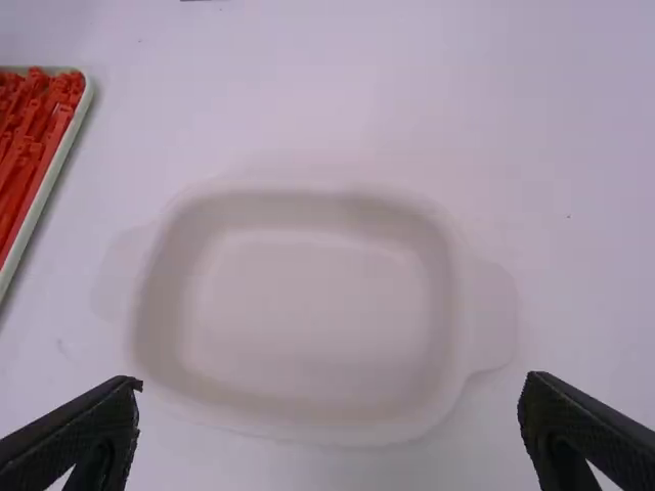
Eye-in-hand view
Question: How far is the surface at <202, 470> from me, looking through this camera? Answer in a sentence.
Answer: From the lens, the surface at <202, 470> is about 22.9 centimeters away.

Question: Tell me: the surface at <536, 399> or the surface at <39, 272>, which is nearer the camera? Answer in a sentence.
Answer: Of the surface at <536, 399> and the surface at <39, 272>, the shallower in depth is the surface at <536, 399>.

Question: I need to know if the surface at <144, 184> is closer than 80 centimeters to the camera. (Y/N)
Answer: Y

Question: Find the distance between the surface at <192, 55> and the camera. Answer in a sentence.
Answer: In this image, the depth of the surface at <192, 55> is roughly 36.8 centimeters.

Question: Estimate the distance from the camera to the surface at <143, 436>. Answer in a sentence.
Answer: The surface at <143, 436> has a depth from the camera of 24.0 centimeters.

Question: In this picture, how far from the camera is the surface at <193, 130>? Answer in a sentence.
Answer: From the look of it, the surface at <193, 130> is 33.2 centimeters from the camera.

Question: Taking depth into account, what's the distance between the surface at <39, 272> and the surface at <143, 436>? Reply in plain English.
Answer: Straight-line distance, the surface at <39, 272> to the surface at <143, 436>: 15.0 centimeters.

